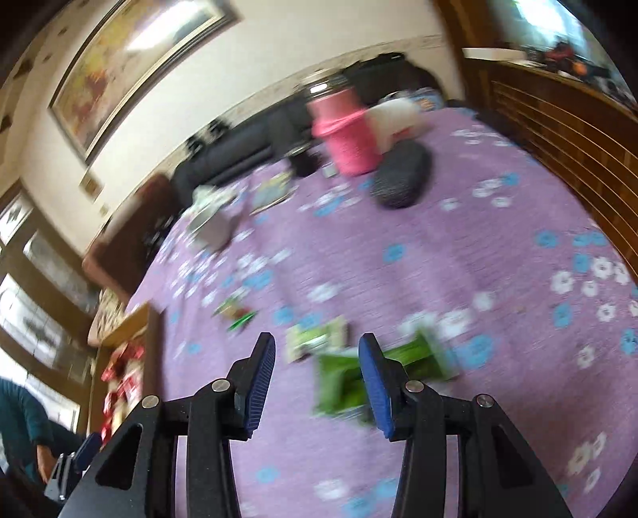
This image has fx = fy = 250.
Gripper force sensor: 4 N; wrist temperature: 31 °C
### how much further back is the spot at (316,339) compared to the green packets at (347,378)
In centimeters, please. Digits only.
4

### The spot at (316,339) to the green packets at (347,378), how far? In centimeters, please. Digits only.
5

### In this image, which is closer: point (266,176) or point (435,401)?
point (435,401)

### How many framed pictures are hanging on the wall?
There is one framed picture on the wall.

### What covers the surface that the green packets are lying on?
A purple floral tablecloth

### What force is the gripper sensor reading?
The gripper force sensor reads 4 N.

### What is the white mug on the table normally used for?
Holding drinks

